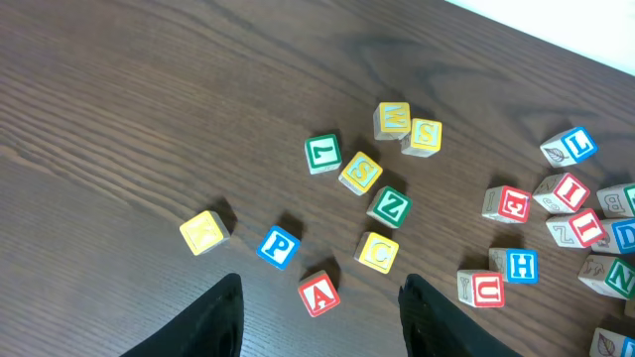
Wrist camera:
Query: Which one is closer up, the spot at pixel (446, 76) or the spot at pixel (106, 309)?
Result: the spot at pixel (106, 309)
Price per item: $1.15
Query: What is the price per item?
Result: $1.15
Query: What distance is the spot at pixel (50, 117) from the camera at? A rough figure will do. Spell it out.
Result: thirteen inches
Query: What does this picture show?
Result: Small alphabet blocks in several colours are scattered on a dark wooden surface, with black gripper fingers at the bottom edge.
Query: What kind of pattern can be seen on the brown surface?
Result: It has streaky, dark wood grain lines.
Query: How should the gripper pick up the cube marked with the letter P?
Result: Grip two opposite sides gently
